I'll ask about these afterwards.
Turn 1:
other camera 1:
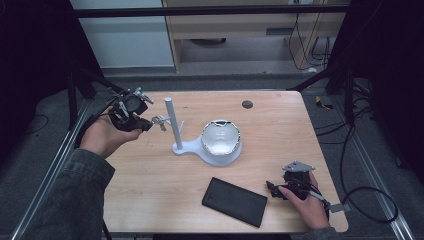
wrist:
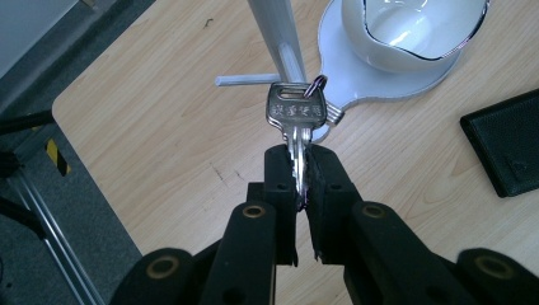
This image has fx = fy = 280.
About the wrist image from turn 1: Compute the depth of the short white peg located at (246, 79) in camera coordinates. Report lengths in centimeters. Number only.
19.9

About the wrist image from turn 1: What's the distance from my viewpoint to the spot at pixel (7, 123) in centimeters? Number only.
105.0

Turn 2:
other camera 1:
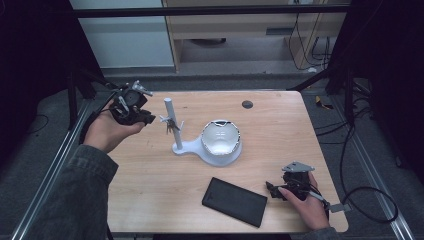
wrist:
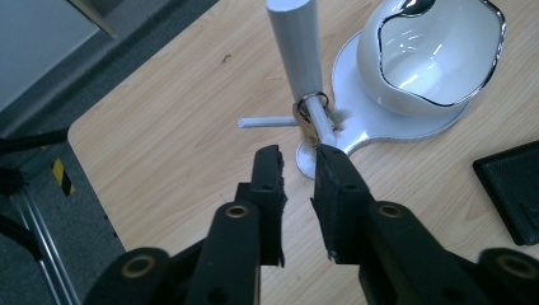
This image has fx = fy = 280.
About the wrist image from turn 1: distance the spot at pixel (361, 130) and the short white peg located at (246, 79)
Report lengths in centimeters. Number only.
18.5

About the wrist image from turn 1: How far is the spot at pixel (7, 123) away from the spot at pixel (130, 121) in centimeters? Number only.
103.3

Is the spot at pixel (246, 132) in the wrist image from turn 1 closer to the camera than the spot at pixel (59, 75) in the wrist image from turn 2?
Yes.

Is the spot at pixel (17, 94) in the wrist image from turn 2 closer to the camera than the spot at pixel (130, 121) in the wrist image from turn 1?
No.

